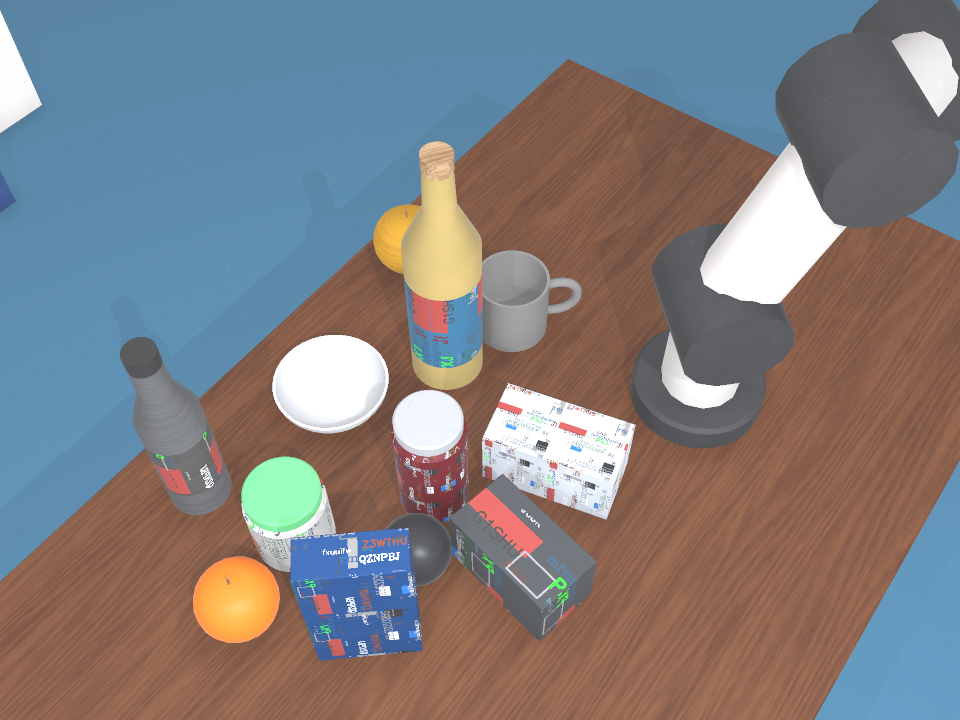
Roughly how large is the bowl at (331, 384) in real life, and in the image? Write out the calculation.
Real span ≈ 11.8 cm
Edges: (272, 384), (387, 384)
Span in the image = 387 - 272 = 115 px
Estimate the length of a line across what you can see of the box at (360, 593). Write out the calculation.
Real span ≈ 9.4 cm
Edges: (297, 599), (416, 589)
Span in the image = √((416 - 297)² + (599 - 589)²) = 119 px
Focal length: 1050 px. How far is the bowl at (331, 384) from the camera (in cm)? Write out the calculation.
Distance = focal length × real span / span in the image = 1050 × 11.8 / 115 = 107.7 cm
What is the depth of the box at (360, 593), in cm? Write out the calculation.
Distance = focal length × real span / span in the image = 1050 × 9.4 / 119 = 82.9 cm
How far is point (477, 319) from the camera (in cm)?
104.1
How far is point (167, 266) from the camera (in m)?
2.18
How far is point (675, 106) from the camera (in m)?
2.45
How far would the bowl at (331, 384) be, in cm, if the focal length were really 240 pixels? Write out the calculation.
Distance = focal length × real span / span in the image = 240 × 11.8 / 115 = 24.6 cm
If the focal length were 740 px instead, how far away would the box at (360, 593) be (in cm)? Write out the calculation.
Distance = focal length × real span / span in the image = 740 × 9.4 / 119 = 58.5 cm
